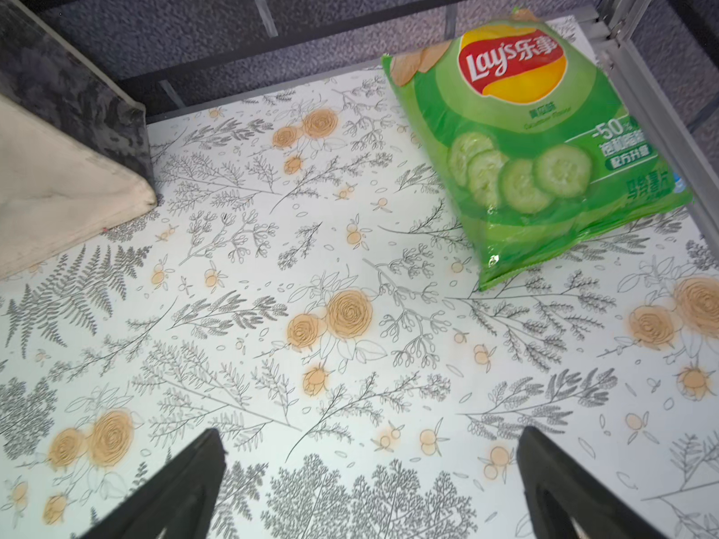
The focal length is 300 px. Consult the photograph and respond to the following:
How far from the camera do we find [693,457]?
7.20 inches

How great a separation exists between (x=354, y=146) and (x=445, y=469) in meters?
0.28

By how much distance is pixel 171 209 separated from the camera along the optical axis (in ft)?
1.07

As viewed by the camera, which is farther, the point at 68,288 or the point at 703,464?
the point at 68,288

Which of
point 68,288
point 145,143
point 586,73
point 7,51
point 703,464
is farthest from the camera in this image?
point 145,143

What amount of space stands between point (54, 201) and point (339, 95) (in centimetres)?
30.1

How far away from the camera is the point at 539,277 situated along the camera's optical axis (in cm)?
23.7

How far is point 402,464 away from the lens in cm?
20.8

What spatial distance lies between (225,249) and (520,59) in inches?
11.36

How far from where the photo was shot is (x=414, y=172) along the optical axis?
291 millimetres

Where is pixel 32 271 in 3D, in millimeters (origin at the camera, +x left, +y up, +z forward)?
(347, -2, 328)

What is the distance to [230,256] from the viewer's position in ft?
0.96

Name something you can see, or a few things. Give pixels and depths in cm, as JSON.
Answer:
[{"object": "green crisp bag", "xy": [532, 154], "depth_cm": 20.7}]

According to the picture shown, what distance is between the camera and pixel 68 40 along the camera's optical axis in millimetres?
314

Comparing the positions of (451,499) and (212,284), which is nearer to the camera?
(451,499)

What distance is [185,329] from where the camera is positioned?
273 millimetres

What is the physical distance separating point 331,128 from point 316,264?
14.8cm

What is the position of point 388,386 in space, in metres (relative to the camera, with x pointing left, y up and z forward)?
(-0.023, -0.082, 0.227)
